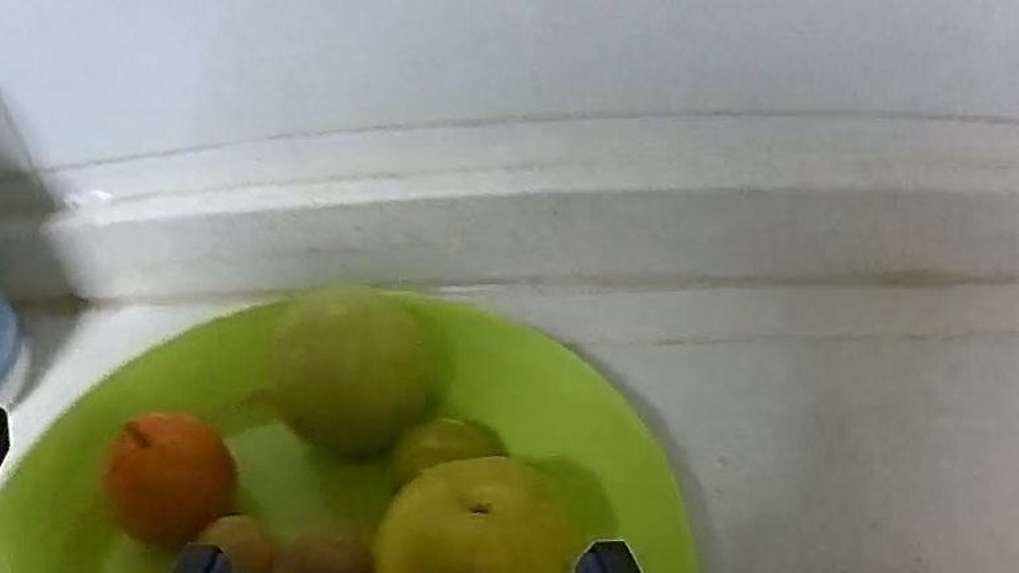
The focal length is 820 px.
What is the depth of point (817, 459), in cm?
22.9
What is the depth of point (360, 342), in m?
0.235
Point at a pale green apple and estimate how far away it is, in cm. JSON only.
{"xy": [350, 364], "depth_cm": 23.4}
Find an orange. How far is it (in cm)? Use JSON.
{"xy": [170, 472], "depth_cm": 22.9}
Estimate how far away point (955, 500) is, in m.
0.205
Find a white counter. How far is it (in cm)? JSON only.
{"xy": [990, 557], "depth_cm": 19.0}
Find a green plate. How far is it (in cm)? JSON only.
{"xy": [643, 491], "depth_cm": 21.2}
